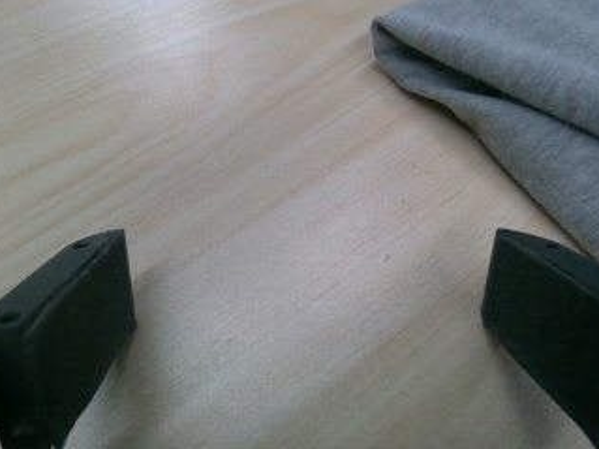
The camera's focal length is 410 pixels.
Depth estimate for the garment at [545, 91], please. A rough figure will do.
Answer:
0.11 meters.
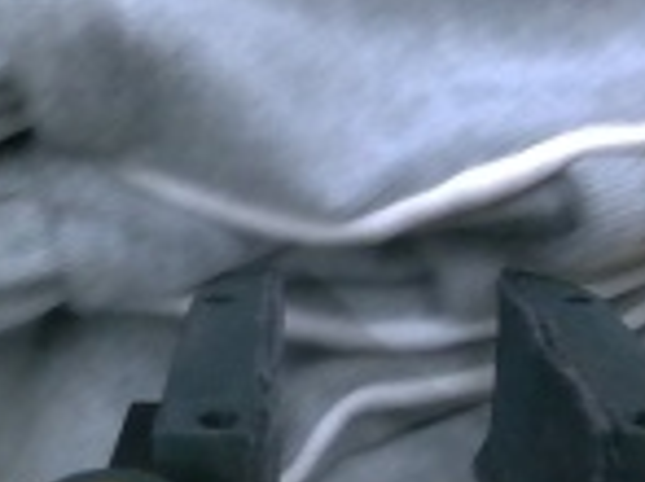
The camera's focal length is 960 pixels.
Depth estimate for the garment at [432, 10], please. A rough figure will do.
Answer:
0.10 meters.
